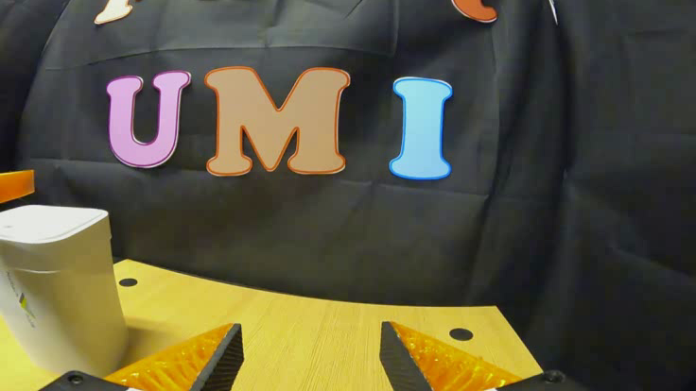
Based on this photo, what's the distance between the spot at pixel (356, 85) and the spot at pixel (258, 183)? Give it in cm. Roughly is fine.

I get 33 centimetres.

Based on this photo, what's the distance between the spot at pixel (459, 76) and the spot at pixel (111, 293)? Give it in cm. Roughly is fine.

I get 85 centimetres.

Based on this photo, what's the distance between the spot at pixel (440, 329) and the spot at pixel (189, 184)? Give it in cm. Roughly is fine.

I get 65 centimetres.

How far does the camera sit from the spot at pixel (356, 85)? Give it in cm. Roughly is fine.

66 centimetres from the camera.

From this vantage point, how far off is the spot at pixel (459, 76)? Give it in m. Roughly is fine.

Somewhere near 0.68 metres.

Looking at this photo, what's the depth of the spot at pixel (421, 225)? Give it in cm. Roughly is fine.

That's 70 centimetres.

